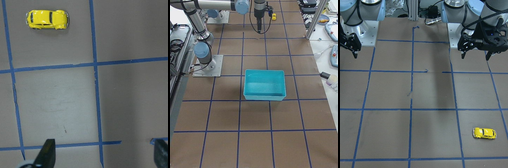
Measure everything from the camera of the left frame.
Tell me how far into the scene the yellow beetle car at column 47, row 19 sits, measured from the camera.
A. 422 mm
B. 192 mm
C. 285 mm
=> A. 422 mm
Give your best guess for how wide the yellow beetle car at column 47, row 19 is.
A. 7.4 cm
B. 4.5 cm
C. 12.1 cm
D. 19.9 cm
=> B. 4.5 cm
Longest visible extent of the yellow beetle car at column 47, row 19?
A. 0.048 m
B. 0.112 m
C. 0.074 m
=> B. 0.112 m
